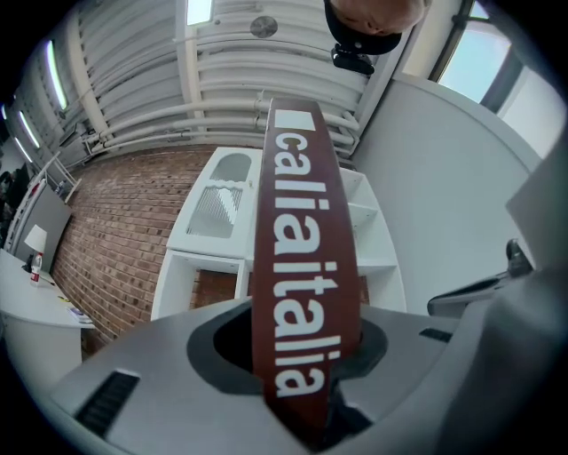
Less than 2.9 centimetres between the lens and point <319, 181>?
No

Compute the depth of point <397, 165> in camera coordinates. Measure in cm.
About 84.1 centimetres.

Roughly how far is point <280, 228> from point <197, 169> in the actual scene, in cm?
Around 135.2 centimetres, point to point.

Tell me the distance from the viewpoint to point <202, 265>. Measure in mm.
It's roughly 497 millimetres from the lens.

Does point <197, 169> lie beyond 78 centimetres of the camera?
Yes

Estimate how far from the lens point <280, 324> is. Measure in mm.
Maybe 48 millimetres.

